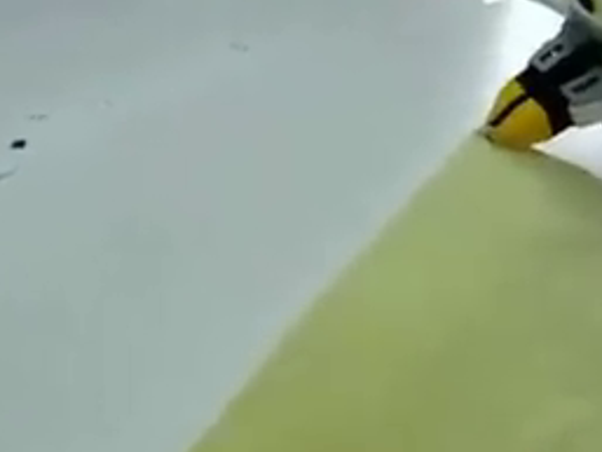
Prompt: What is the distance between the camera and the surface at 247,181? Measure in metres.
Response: The depth is 0.252 metres.

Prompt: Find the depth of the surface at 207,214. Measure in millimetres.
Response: About 225 millimetres from the camera.

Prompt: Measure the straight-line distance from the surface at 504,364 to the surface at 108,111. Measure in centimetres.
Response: 26.1 centimetres or so.

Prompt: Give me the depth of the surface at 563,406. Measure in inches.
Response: It's roughly 6.8 inches from the lens.

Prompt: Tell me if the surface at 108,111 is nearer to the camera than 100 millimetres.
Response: nope

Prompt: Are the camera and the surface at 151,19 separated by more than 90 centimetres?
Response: nope

